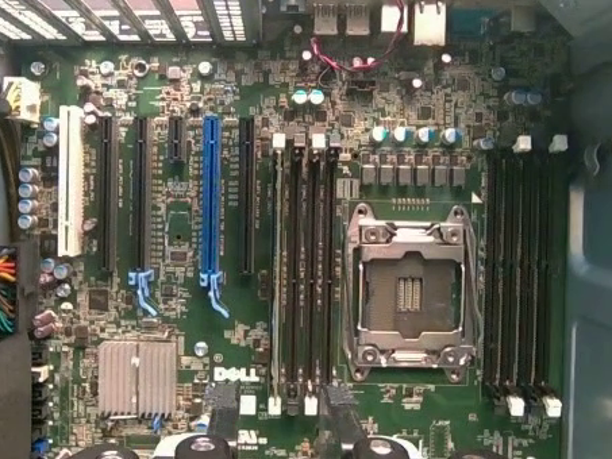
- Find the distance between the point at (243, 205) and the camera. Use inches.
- I'd say 12.1 inches.
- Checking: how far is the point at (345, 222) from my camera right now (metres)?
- Its depth is about 0.315 metres.
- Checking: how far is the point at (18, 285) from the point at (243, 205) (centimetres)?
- ~13.3 centimetres
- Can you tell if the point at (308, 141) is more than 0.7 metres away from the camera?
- No
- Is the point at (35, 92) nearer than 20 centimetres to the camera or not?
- No
